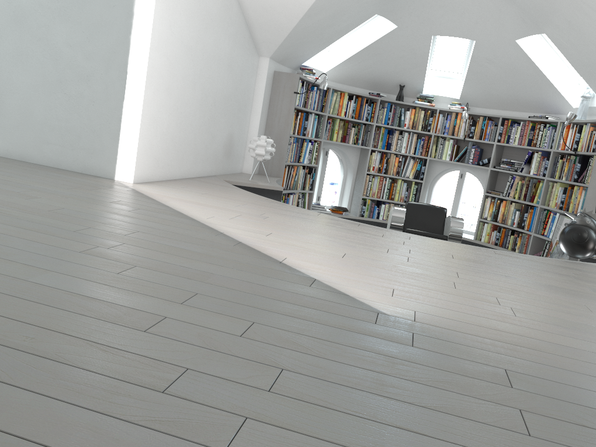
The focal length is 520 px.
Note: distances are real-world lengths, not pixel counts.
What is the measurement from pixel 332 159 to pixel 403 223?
22.5m

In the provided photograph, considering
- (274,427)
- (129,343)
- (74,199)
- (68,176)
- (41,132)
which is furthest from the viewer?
(41,132)

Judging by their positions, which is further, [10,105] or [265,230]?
[10,105]

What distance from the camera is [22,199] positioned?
2.86 m

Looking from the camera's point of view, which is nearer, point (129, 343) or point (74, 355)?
point (74, 355)

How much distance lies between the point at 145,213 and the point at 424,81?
236 inches

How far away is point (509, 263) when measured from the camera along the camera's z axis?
134 inches

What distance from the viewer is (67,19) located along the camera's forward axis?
4.13m

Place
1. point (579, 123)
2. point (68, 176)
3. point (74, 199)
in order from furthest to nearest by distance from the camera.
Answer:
point (579, 123) > point (68, 176) > point (74, 199)

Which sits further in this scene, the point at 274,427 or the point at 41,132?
the point at 41,132

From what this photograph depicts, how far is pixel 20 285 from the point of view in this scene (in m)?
1.62

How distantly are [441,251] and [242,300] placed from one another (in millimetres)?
1993

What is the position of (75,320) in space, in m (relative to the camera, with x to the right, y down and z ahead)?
(-0.62, 0.31, 1.43)

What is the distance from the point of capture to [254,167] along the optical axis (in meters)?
6.69

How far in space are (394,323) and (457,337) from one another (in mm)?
222

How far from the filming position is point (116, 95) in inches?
161

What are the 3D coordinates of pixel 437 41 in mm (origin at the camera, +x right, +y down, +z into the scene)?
(5471, -6531, 20250)

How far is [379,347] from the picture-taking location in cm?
161

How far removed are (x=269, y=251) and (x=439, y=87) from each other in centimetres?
635

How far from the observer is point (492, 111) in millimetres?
7973

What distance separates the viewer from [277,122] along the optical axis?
267 inches

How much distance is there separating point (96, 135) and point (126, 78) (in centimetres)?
52

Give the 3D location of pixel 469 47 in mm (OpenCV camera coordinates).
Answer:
(2476, -2320, 7452)
